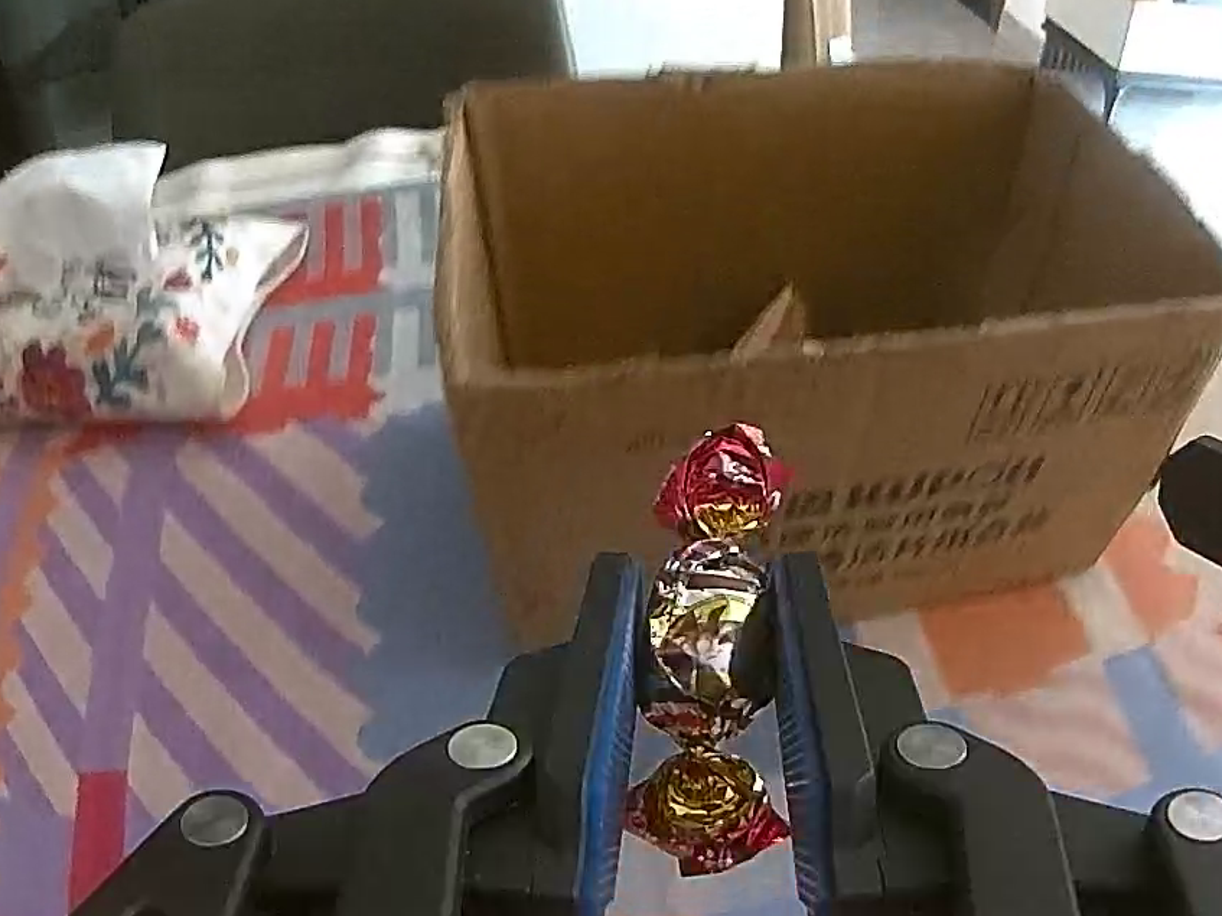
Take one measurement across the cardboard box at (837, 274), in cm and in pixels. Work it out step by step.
Real span ≈ 19.7 cm
Endpoints: (821, 70), (866, 615)
Apparent span = √((866 - 821)² + (615 - 70)²) = 547 px
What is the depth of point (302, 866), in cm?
6.4
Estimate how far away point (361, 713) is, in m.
0.279
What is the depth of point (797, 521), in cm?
25.3
